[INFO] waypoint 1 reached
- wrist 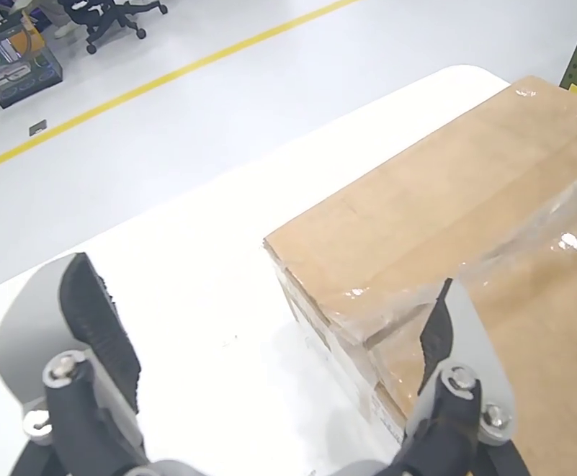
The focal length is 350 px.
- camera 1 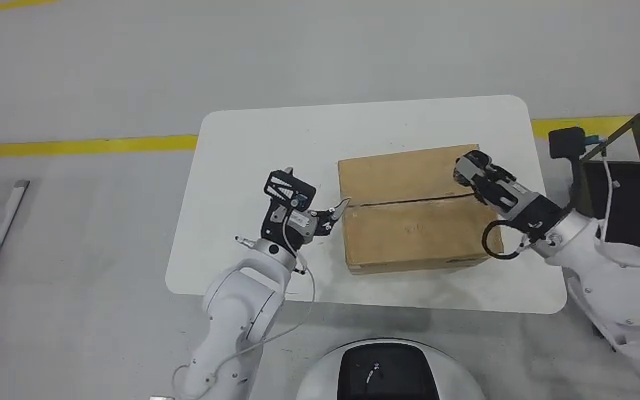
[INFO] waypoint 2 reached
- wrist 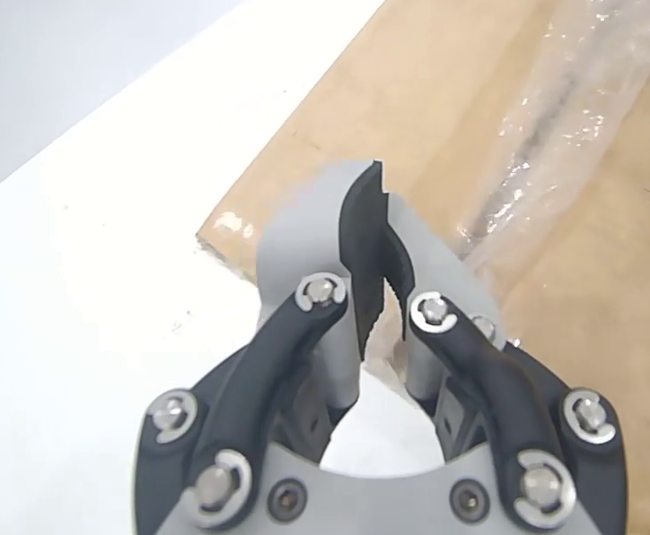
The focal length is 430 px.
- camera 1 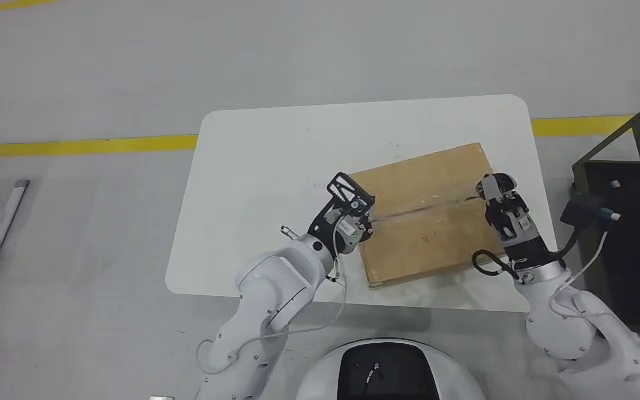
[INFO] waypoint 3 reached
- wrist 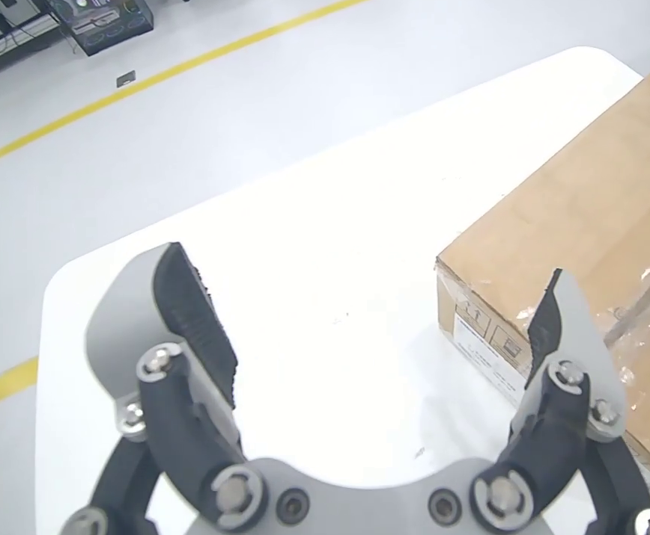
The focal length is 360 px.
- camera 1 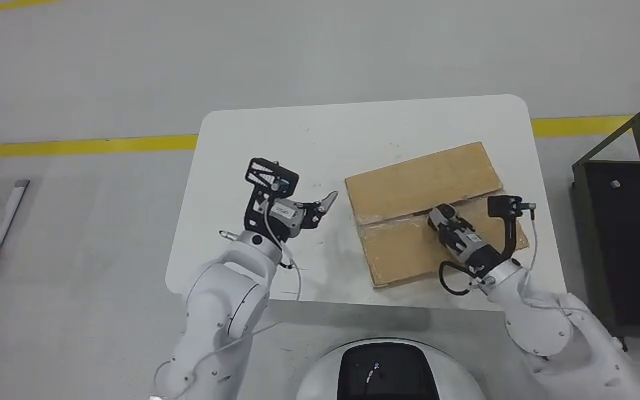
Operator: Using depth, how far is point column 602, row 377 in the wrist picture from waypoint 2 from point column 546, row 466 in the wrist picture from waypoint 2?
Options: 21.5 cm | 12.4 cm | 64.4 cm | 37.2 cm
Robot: 12.4 cm
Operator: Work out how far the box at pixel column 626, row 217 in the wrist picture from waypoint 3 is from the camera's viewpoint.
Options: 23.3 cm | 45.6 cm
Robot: 23.3 cm
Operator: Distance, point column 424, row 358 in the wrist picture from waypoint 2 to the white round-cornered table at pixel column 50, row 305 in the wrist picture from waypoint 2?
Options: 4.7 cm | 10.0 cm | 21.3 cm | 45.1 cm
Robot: 45.1 cm
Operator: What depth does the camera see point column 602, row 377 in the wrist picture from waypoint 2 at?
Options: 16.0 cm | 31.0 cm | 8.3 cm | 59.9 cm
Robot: 16.0 cm
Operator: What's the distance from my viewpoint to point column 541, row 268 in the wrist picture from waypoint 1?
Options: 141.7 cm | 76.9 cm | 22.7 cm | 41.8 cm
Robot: 22.7 cm
